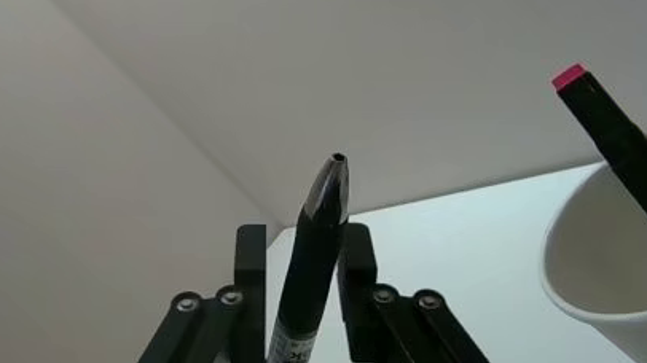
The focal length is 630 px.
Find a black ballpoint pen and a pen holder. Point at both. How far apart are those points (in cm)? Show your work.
Black ballpoint pen: pixel (325, 209), depth ≈ 14.8 cm
Pen holder: pixel (615, 276), depth ≈ 21.5 cm
Difference across the image ≈ 11.2 cm
Depth difference = 21.5 − 14.8 = 6.7 cm
Total distance = √(difference across the image² + depth difference²) = √(11.2² + 6.7²) = 13.1 cm
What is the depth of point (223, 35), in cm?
69.8
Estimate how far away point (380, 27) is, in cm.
52.3
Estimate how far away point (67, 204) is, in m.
0.849
